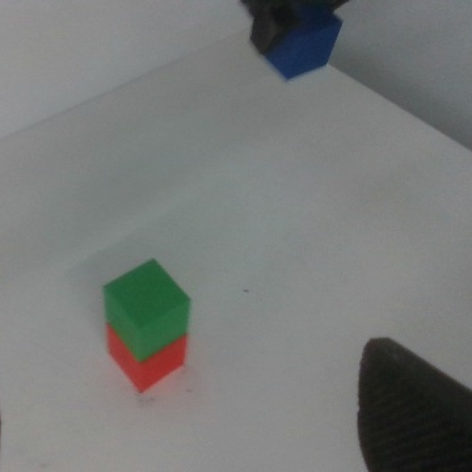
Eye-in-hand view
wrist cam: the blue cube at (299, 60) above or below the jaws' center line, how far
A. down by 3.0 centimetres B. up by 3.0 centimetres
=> B
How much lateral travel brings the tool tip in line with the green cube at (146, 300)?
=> left by 1.3 centimetres
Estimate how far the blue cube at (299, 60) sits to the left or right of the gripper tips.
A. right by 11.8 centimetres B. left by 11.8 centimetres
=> A
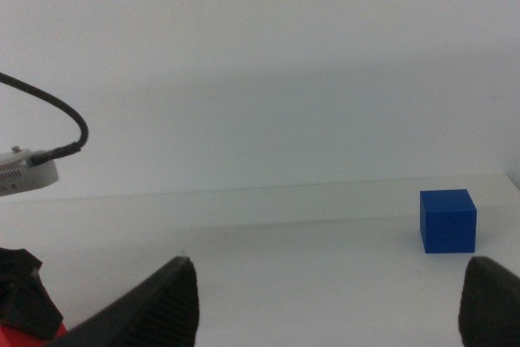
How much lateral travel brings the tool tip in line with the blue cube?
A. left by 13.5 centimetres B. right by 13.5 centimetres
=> B
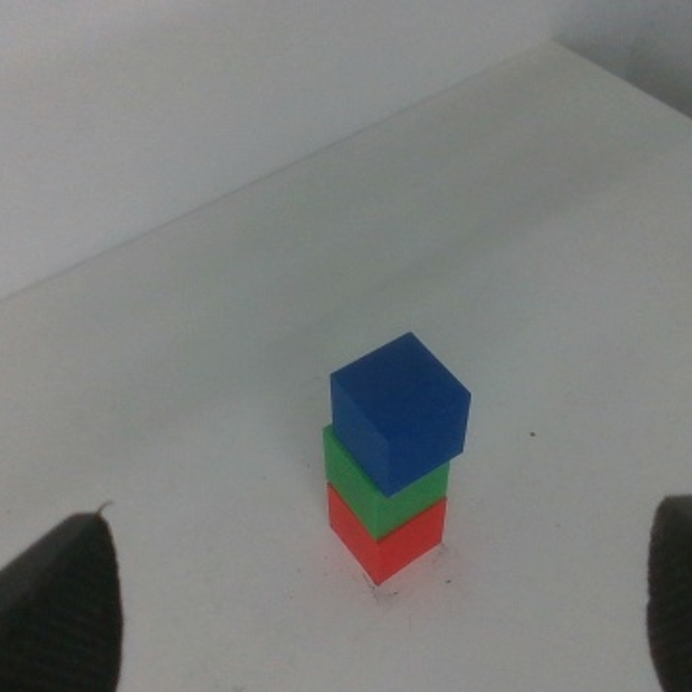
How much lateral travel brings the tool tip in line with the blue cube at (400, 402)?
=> right by 1.8 centimetres
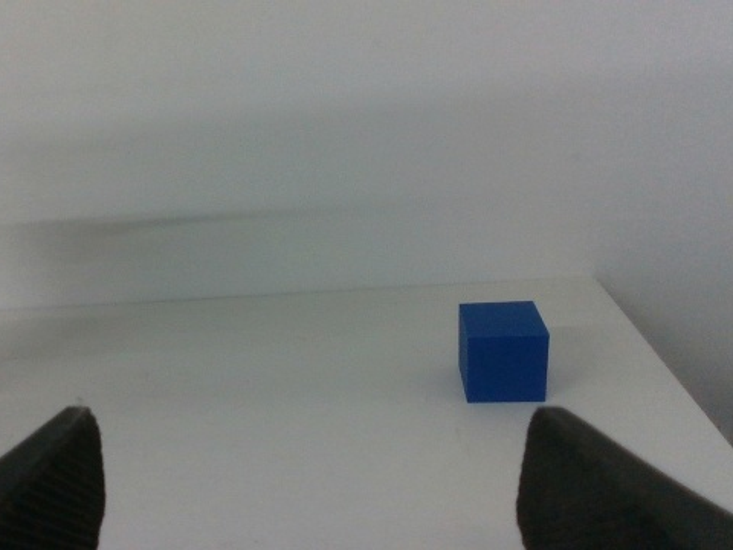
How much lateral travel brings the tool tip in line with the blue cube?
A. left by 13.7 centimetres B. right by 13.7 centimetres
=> B
